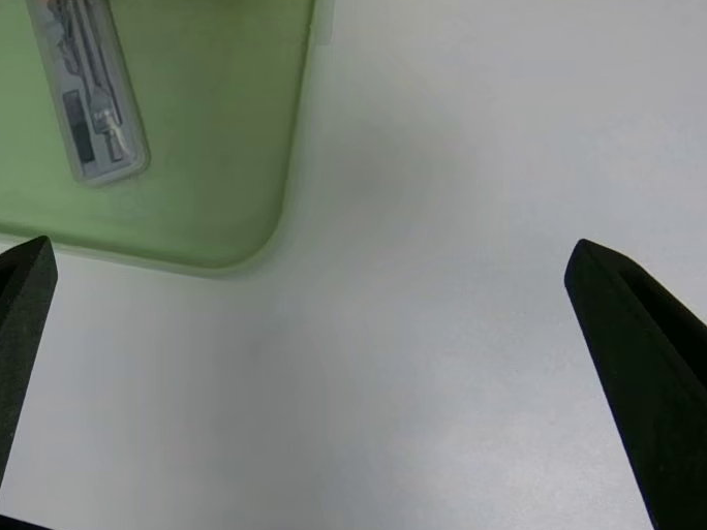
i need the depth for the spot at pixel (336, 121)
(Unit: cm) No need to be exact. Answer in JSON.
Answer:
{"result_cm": 31}
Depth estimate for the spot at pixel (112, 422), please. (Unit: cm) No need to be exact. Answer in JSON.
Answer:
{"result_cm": 31}
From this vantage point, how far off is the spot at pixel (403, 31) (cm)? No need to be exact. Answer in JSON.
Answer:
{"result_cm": 30}
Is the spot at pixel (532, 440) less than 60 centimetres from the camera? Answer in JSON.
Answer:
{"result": true}
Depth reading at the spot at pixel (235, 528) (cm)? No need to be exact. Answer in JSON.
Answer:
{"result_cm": 31}
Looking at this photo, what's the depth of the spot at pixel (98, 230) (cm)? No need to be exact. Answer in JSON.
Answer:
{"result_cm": 31}
